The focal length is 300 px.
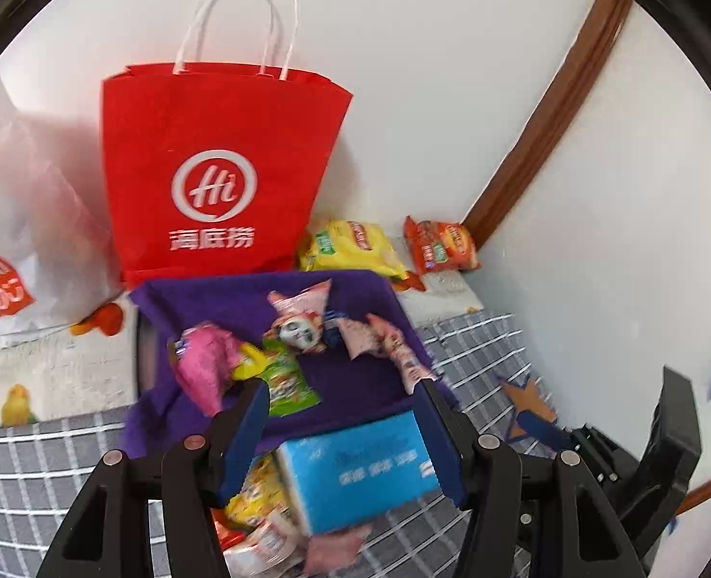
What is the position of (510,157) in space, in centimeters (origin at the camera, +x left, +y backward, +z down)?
(-34.3, -54.4, -29.3)

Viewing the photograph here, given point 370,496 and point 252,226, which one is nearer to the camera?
point 370,496

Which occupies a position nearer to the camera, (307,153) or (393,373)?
(307,153)

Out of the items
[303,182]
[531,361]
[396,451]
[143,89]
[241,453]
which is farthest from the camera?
[531,361]

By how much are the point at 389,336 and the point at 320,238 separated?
0.177 meters

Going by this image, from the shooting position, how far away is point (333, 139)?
0.269m

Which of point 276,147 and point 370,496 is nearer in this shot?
point 370,496

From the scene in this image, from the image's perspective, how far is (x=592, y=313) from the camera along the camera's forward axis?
0.455m

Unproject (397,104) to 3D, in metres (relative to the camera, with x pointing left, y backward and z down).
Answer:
(-0.064, -0.376, -0.275)

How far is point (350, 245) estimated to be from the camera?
1.499 feet

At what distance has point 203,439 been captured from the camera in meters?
0.069

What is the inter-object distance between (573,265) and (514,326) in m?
0.186

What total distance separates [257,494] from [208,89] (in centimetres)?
32.6

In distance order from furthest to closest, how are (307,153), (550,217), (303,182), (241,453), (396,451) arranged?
(550,217) > (303,182) > (307,153) > (396,451) > (241,453)

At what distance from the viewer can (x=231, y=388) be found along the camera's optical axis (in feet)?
0.902

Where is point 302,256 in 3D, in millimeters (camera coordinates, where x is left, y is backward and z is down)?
(75, -419, -47)

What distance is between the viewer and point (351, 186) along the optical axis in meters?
0.473

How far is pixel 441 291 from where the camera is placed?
55.1 cm

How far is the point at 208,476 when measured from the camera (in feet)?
0.192

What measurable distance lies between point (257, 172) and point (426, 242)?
1.239 ft

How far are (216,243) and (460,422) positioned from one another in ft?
1.014

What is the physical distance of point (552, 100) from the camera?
0.415 m

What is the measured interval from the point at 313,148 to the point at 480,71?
34.4 centimetres
